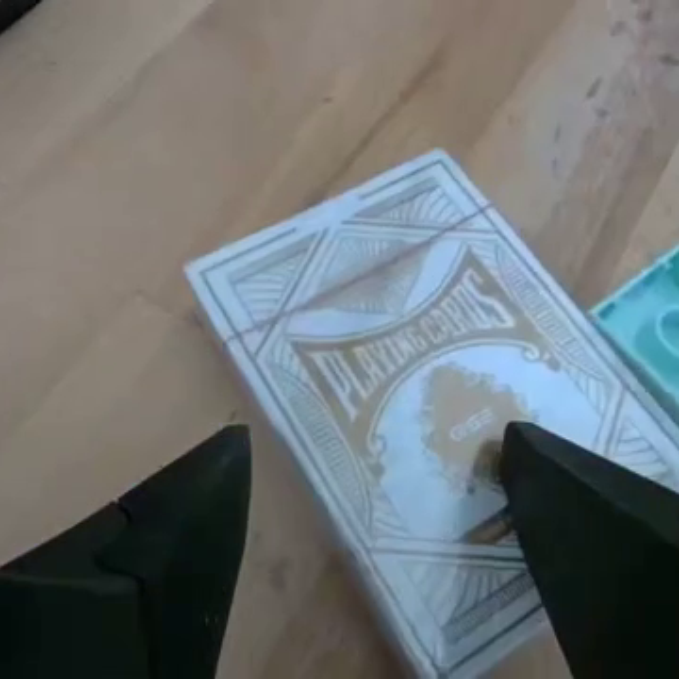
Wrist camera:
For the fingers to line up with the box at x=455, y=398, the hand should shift 15 mm to the right.
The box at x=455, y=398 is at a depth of 110 mm.
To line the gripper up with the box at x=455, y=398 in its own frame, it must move 8 mm up.
